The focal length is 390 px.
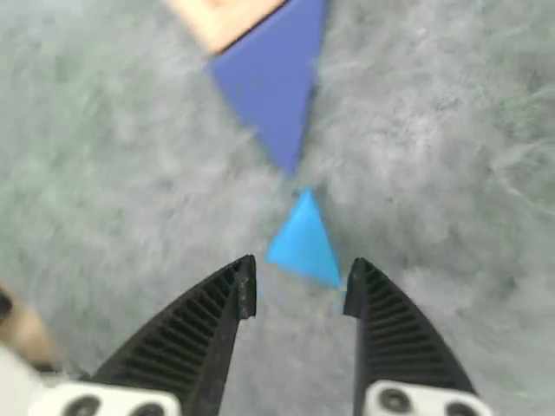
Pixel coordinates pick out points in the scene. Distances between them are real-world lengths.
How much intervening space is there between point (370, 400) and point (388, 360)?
1.4cm

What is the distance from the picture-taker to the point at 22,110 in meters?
0.138

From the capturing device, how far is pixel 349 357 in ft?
0.627

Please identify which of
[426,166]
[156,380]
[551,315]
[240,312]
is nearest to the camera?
[156,380]

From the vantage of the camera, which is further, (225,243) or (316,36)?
(225,243)

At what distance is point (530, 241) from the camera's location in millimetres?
168

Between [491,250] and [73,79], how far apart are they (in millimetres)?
176

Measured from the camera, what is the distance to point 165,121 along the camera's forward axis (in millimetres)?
141

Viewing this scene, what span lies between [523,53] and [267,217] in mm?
107

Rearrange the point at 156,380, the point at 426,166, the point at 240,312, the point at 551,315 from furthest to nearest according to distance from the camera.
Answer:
the point at 551,315 > the point at 426,166 > the point at 240,312 > the point at 156,380

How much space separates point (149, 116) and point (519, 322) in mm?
188

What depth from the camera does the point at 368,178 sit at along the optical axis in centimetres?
15.3

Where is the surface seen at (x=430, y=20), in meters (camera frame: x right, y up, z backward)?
(0.051, 0.060, -0.129)

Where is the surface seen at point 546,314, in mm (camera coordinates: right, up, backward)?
(129, -52, -185)

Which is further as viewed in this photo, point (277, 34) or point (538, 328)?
point (538, 328)

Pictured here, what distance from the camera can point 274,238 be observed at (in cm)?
16.3

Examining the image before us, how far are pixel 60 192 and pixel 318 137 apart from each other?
101 mm

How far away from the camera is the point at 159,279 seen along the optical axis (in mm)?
169

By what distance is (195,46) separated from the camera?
0.429ft

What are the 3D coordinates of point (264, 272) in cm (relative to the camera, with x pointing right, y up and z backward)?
(-0.4, -3.0, -16.9)

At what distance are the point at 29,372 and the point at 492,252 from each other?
0.696ft

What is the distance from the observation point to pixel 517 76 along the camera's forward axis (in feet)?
0.453
